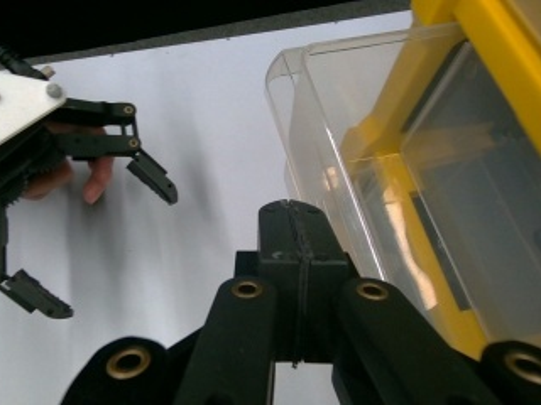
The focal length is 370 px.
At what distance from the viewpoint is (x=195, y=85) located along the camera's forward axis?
371 mm

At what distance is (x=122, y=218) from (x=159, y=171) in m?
0.092

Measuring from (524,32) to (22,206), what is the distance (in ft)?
1.164

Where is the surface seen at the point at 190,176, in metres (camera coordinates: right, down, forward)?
(-0.073, -0.024, 0.328)

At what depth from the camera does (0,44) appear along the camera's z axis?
17.3 cm

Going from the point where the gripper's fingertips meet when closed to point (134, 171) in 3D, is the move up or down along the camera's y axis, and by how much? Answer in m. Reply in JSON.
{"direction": "up", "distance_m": 0.028}

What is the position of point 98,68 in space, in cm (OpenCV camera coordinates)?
(-17.9, -14.0, 37.3)

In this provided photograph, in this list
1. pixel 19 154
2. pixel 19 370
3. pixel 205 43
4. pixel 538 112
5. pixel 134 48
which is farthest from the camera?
pixel 134 48

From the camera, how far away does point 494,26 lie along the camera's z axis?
0.113 metres

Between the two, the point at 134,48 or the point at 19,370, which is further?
the point at 134,48

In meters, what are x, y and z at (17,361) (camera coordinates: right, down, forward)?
(-0.185, 0.117, 0.257)

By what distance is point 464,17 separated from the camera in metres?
0.124

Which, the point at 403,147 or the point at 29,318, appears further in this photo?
the point at 29,318

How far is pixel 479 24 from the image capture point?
11.8cm

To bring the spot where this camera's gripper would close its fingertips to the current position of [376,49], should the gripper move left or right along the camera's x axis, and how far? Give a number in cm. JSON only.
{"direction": "right", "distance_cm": 3.2}

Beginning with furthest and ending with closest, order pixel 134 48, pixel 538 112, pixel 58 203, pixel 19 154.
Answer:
pixel 134 48
pixel 58 203
pixel 19 154
pixel 538 112

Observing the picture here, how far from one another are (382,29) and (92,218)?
14.45 inches

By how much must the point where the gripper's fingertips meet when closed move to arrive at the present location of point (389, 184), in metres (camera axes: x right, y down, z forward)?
(0.061, -0.016, 0.089)

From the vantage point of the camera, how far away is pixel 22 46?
104.5 cm

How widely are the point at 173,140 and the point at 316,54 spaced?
0.835 feet

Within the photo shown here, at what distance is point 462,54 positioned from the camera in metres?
0.146

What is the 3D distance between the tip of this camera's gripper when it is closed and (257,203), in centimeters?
20.8

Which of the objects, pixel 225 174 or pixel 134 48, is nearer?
pixel 225 174

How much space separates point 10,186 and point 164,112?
17.8 cm

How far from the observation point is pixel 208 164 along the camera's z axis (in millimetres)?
334

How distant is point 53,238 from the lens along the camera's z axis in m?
0.298

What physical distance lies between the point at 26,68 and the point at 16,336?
0.662ft
